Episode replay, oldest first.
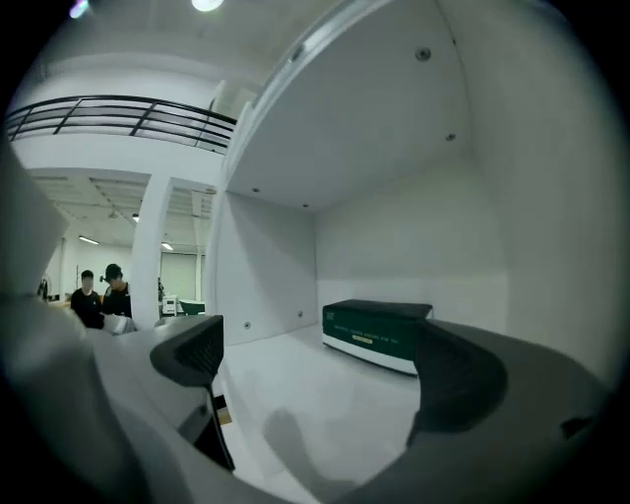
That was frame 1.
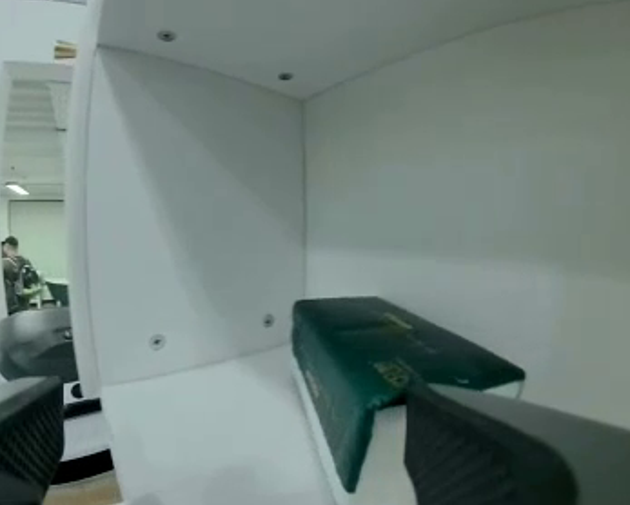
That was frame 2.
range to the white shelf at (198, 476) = 123 millimeters
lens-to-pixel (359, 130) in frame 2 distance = 272 millimeters
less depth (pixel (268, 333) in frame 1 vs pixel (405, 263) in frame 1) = pixel (405, 263) in frame 1
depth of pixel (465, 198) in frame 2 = 213 millimeters
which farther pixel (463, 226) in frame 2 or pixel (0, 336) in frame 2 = pixel (0, 336) in frame 2
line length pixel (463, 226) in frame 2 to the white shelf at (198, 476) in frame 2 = 252 millimeters
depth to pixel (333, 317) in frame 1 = 226 millimeters
